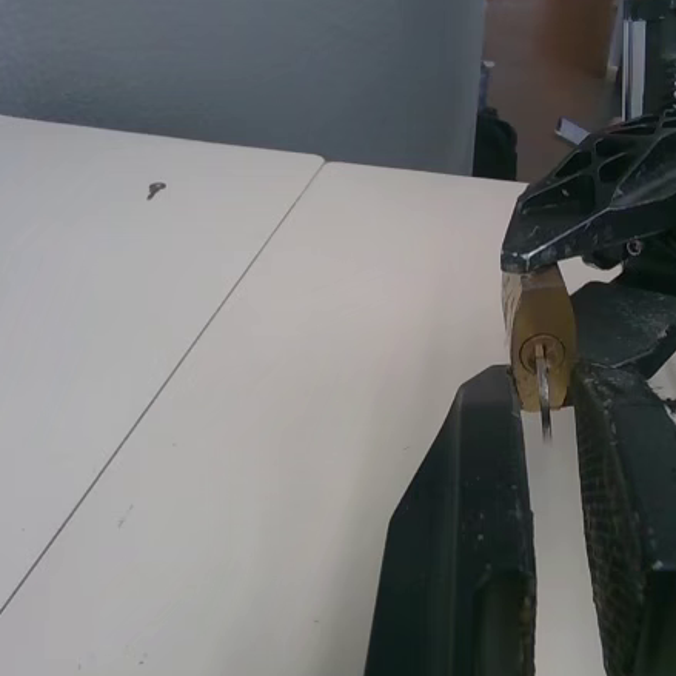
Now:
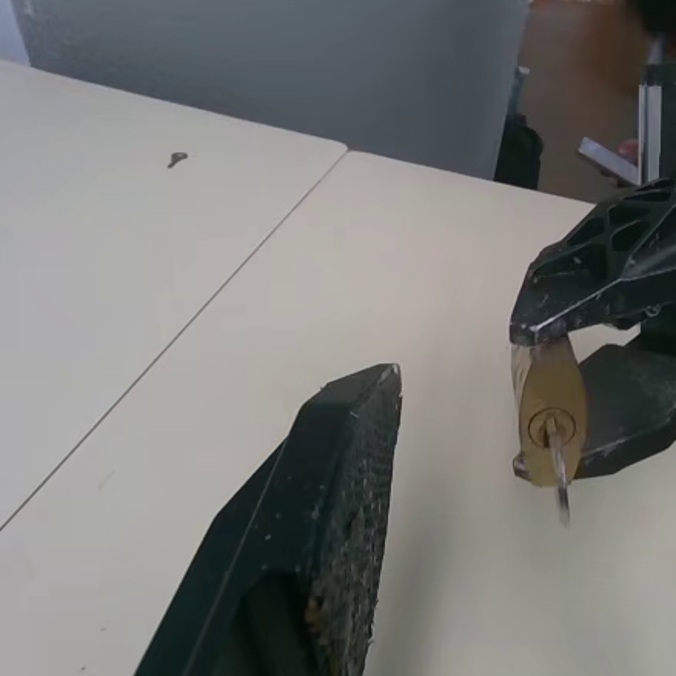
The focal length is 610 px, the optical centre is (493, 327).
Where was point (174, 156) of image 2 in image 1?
[152, 187]
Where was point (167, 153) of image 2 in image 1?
[144, 184]
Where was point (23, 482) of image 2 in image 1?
[43, 524]
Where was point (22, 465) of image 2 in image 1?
[39, 508]
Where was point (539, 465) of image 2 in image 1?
moved
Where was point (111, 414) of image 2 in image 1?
[122, 448]
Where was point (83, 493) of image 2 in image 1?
[104, 528]
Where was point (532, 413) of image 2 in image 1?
moved
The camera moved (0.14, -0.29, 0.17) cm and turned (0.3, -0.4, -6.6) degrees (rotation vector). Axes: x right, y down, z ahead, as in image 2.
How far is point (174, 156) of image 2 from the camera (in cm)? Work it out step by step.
Match in image 1: (152, 187)
Lens distortion: small
Corrected for the turn = (152, 187) rotated by (-0.3, 0.4, 6.6) degrees = (176, 153)
Parallax in y = 153 - 156 = -3 px, too small to triangulate
Depth ~ 52.1 cm
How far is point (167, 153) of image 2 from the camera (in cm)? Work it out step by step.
Match in image 1: (144, 184)
Lens distortion: small
Corrected for the turn = (144, 184) rotated by (-0.3, 0.4, 6.6) degrees = (169, 149)
Parallax in y = 149 - 153 = -4 px, too small to triangulate
Depth ~ 52.4 cm
